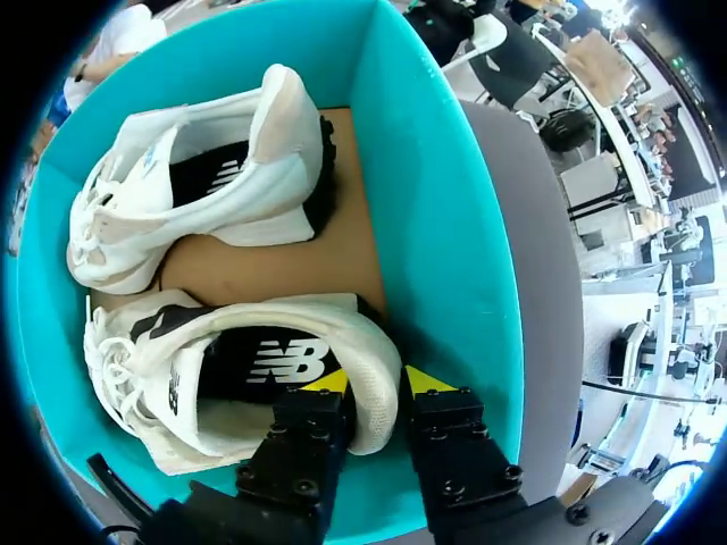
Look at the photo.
- For the point at column 178, row 263 and the point at column 211, row 140, which is farther from the camera?
- The point at column 178, row 263
- What's the depth to the point at column 477, row 109? (in mm) No need to be exact.
- 258 mm
- Which of these two is further from the camera: the point at column 356, row 106, the point at column 434, row 344?
- The point at column 356, row 106
- Who's farther from the camera here, the point at column 366, row 240 or the point at column 470, row 359?
- The point at column 366, row 240
